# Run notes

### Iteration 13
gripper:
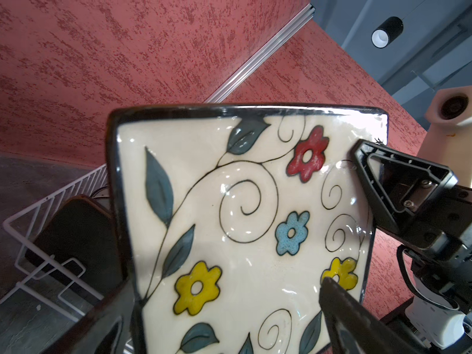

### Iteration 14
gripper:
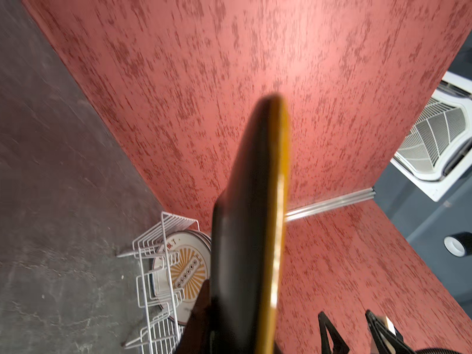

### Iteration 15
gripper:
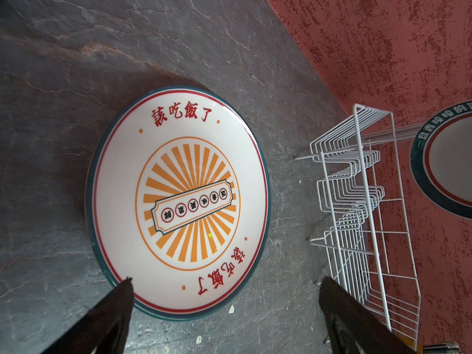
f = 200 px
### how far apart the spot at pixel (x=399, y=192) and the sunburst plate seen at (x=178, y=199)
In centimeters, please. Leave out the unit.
80.3

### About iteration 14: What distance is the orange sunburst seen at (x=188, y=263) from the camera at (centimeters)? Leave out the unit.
49.3

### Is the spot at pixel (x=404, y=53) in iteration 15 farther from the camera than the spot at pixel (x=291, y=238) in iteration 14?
No.

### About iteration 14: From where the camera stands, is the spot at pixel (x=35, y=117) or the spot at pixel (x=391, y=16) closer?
spot at pixel (x=35, y=117)

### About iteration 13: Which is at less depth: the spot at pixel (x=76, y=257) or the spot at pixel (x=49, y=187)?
spot at pixel (x=76, y=257)

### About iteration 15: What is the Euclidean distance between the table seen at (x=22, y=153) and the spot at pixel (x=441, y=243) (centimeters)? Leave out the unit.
90.9

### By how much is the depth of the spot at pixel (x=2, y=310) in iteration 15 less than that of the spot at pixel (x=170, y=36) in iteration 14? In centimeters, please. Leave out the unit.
28.4

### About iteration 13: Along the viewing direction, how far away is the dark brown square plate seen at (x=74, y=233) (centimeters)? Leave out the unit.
20.5

